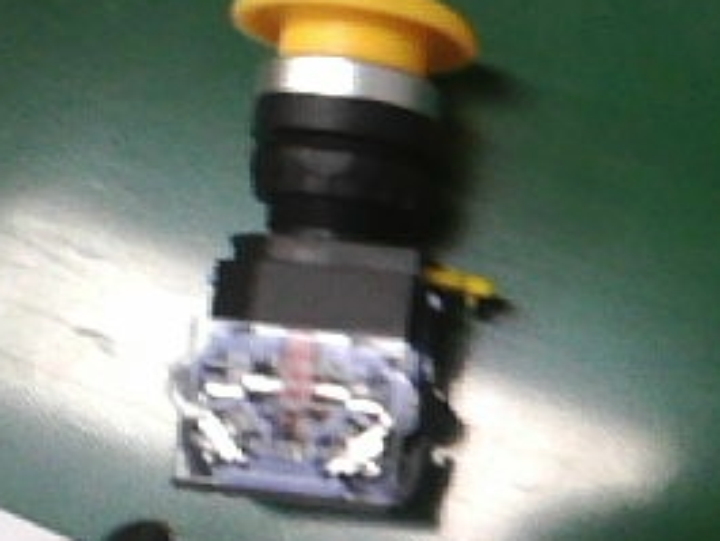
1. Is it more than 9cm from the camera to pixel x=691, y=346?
Yep.
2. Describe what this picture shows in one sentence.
A blurry push-button switch with a yellow-orange cap and a black body lies on a shiny green surface.
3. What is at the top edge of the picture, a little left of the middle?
It is a wide, yellow-orange mushroom-shaped button cap.
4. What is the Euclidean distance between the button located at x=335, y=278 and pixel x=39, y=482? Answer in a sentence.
In the real scene, the button located at x=335, y=278 and pixel x=39, y=482 are separated by 6.7cm, point to point.
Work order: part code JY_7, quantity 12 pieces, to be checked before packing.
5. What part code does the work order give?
JY_7
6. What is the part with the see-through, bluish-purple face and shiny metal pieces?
It looks like the contact block of an electrical switch.
